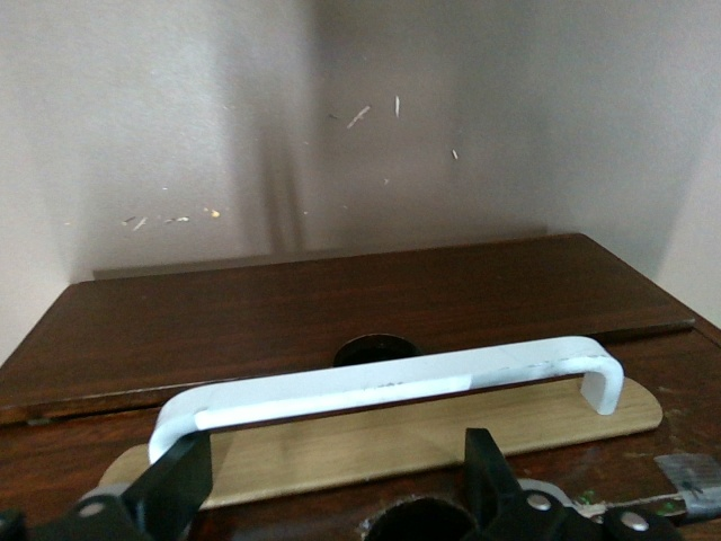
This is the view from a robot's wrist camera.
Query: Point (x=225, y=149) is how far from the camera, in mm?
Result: About 242 mm.
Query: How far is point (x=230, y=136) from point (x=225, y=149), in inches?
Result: ~0.3 in
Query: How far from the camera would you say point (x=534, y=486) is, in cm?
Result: It's roughly 12.9 cm from the lens.
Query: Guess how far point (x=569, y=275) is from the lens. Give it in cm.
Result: About 25.0 cm from the camera.
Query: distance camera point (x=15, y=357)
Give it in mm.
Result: Its depth is about 198 mm.
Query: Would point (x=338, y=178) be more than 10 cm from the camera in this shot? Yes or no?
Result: yes
